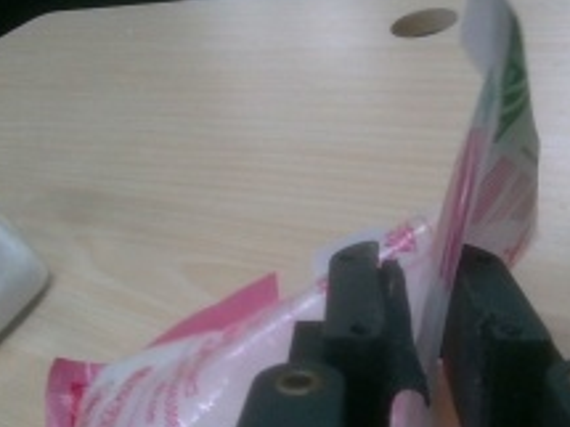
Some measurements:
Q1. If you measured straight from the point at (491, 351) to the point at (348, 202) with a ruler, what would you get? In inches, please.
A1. approx. 8.4 in

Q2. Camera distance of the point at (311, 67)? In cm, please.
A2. approx. 41.5 cm

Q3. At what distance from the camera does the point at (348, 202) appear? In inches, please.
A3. approx. 11.1 in

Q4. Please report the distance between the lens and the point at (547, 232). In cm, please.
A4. approx. 22.6 cm

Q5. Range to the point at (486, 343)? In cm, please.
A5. approx. 7.2 cm

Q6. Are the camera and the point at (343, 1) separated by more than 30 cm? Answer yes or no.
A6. yes

